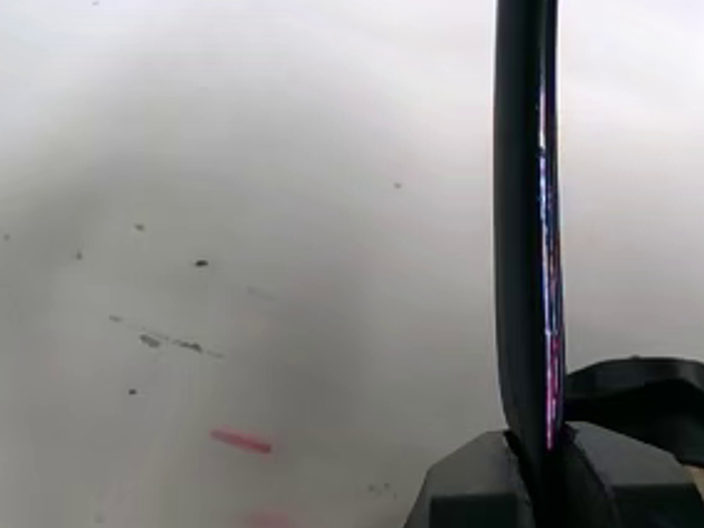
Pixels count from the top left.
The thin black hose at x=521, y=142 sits ninety-seven millimetres from the camera.
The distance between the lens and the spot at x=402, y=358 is one hundred eighty-five millimetres.
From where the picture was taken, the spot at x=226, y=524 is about one hundred forty-eight millimetres away.
